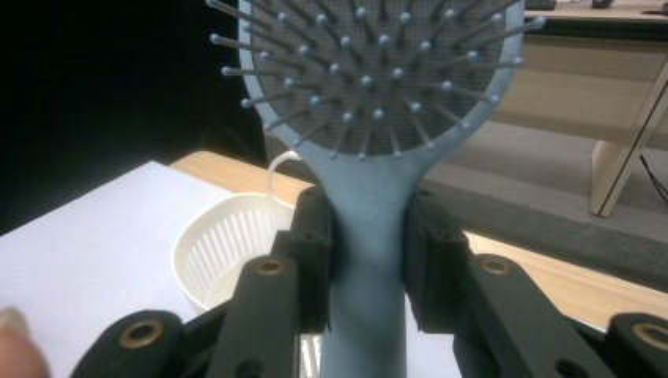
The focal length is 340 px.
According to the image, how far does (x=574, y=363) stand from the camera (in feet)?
0.16

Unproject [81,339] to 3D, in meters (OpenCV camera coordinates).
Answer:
(-0.236, 0.141, 0.318)

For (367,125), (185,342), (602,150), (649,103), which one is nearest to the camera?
(185,342)

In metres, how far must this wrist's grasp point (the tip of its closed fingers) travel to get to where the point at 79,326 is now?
0.36

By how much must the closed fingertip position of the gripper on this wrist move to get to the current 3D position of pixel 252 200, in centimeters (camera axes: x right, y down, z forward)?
(-8.4, 0.4, 20.9)

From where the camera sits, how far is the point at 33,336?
324 mm

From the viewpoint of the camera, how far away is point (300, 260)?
3.00 inches

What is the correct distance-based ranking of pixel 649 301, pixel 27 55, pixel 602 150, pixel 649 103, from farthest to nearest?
1. pixel 602 150
2. pixel 649 103
3. pixel 27 55
4. pixel 649 301

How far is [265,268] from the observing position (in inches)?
2.82

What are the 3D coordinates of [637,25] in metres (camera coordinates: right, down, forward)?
(0.908, -0.488, 1.019)

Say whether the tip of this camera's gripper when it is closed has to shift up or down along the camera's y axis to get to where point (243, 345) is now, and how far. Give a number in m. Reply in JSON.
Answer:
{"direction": "down", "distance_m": 0.017}

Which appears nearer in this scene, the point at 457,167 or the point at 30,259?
the point at 30,259

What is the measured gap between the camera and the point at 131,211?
1.575 ft

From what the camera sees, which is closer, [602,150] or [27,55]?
[27,55]

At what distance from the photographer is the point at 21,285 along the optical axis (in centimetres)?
37.5

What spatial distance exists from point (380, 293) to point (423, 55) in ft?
0.20

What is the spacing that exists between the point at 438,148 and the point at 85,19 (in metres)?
1.01

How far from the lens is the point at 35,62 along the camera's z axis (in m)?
0.72

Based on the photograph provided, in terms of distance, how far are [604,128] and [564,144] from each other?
2.475ft

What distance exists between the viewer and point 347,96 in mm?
82

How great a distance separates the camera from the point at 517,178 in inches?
67.80

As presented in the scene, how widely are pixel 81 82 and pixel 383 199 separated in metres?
0.98

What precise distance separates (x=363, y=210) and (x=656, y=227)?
1856 mm

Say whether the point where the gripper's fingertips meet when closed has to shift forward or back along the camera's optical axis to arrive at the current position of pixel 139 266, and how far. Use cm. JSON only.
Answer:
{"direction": "forward", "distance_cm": 28.0}

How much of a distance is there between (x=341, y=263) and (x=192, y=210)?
1.433 feet

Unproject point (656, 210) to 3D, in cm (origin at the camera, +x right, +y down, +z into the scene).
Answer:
(140.3, 9.2, 147.9)

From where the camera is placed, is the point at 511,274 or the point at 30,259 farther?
the point at 30,259
